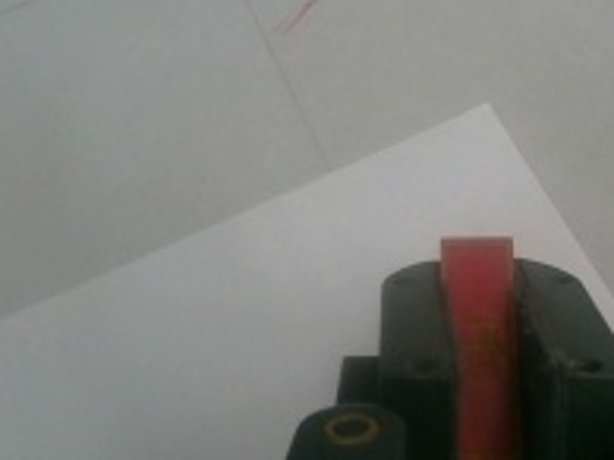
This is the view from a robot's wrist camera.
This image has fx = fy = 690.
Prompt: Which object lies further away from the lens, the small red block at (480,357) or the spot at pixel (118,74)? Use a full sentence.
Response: In this photo, of the small red block at (480,357) and the spot at pixel (118,74), the more distant one is the spot at pixel (118,74).

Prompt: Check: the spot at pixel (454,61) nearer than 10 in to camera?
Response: yep

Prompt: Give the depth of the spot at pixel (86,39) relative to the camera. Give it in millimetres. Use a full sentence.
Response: The spot at pixel (86,39) sits 189 mm from the camera.

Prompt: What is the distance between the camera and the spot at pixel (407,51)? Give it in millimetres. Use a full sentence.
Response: The distance from the camera to the spot at pixel (407,51) is 167 mm.

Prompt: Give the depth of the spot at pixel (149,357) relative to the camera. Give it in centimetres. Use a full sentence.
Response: In camera coordinates, the spot at pixel (149,357) has a depth of 14.6 cm.

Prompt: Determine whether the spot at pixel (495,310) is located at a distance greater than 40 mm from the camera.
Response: yep

